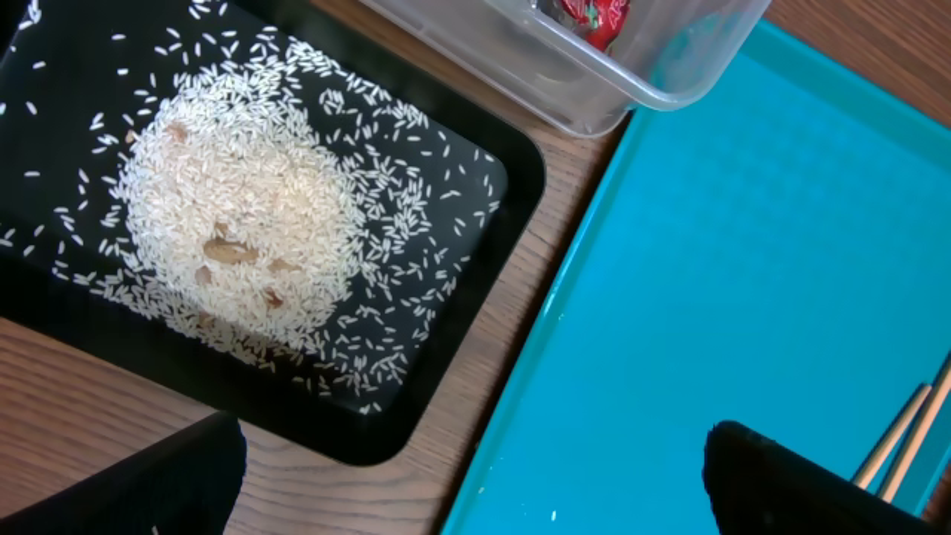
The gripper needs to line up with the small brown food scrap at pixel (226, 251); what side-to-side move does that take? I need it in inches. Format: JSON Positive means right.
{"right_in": -5.2}

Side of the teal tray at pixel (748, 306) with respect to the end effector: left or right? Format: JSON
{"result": "right"}

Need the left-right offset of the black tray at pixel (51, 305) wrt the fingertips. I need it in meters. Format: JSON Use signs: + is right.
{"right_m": -0.210}

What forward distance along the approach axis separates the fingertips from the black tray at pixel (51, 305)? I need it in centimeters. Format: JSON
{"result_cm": 13.3}

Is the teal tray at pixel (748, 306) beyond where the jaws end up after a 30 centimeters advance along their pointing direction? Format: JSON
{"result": false}

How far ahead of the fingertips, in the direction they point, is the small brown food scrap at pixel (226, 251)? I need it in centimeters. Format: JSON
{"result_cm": 15.9}

